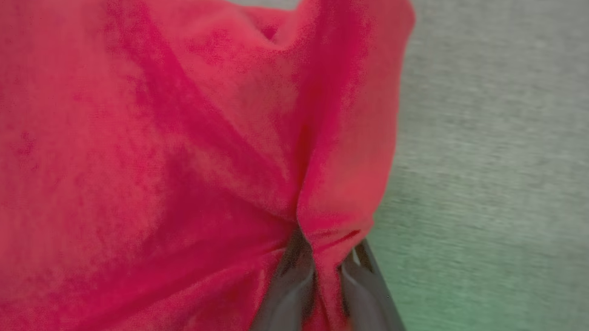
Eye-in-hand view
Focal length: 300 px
The spot at pixel (459, 226) appears at a camera distance of 9.4 cm.
Measured from the camera, the spot at pixel (274, 137) is 9.4 cm away.
The red cloth at (132, 157) is at a depth of 10.1 cm.
Between the red cloth at (132, 157) and the spot at pixel (174, 282), the distance is 4.3 cm.
